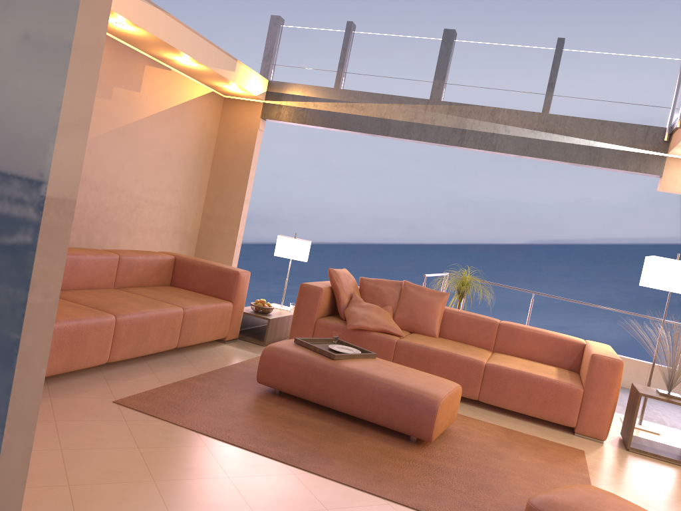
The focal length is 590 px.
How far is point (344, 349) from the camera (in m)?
4.23
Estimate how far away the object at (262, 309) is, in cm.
568.0
